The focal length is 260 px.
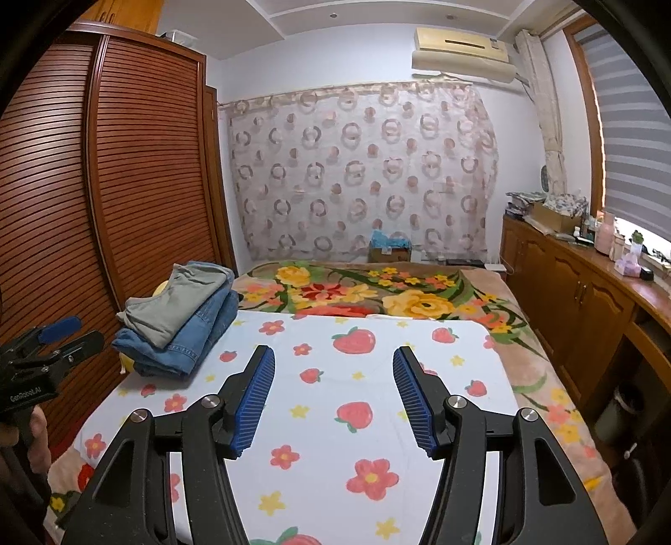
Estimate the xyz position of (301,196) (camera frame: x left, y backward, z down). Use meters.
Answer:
(0.242, -2.097, -0.764)

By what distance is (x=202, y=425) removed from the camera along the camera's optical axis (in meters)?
0.065

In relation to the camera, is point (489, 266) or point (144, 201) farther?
point (489, 266)

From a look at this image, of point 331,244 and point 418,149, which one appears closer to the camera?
point 418,149

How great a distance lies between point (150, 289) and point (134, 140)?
61.9 cm

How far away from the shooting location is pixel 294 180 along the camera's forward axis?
204.8 cm

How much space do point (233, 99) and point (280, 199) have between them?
1.113m

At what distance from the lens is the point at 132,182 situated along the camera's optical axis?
73.2 centimetres

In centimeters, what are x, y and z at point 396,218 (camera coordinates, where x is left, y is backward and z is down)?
(-53.6, -202.3, -56.5)

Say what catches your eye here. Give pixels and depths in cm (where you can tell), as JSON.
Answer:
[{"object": "cabinet", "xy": [587, 302]}, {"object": "floral blanket", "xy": [378, 289], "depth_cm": 125.2}]

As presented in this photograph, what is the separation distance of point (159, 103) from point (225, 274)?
971mm

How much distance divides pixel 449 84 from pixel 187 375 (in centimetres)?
238.6

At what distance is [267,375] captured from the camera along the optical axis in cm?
11.0

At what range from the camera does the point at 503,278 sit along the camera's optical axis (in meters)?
1.809

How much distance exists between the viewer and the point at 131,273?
0.786m

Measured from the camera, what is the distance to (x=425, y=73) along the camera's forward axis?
1468 mm

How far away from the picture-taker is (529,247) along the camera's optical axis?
1.426m

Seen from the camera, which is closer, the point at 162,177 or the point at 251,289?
the point at 162,177
